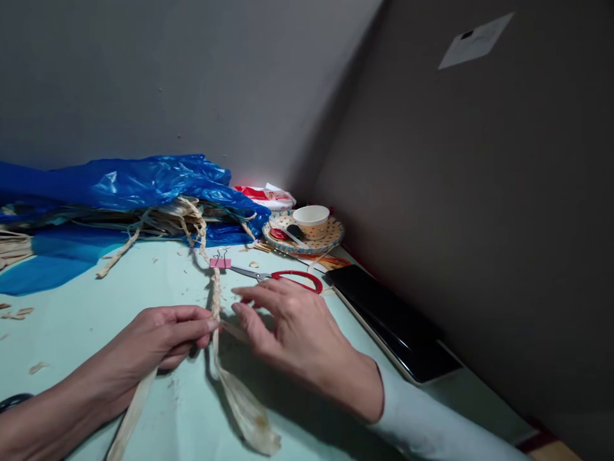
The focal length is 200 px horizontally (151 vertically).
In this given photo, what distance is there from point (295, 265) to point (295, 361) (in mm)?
225

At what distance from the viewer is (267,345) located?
0.149m

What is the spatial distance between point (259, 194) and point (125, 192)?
0.972 feet

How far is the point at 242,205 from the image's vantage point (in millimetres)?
373

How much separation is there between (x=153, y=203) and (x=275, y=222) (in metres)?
0.258

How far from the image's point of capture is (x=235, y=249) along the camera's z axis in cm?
36.7

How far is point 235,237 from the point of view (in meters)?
0.387

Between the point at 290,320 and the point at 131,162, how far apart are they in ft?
1.502

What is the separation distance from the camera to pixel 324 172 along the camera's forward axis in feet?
1.846

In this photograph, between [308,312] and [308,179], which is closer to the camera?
[308,312]

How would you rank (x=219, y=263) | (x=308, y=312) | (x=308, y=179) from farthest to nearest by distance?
(x=308, y=179)
(x=219, y=263)
(x=308, y=312)

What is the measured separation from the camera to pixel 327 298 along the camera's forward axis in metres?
0.318

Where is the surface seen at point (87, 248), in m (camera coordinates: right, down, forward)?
(-0.353, 0.039, 0.257)

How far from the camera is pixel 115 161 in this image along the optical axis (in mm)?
319

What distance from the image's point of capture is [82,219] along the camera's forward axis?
29.5 centimetres

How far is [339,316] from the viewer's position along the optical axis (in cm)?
30.1

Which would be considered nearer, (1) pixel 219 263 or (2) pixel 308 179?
(1) pixel 219 263

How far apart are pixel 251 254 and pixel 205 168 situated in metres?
0.256

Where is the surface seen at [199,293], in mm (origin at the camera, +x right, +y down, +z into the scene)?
(-151, 118, 254)

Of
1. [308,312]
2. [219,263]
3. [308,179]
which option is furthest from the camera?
[308,179]

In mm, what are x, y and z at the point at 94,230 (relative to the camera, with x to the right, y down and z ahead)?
(-385, 1, 292)

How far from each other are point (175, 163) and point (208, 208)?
0.138 m
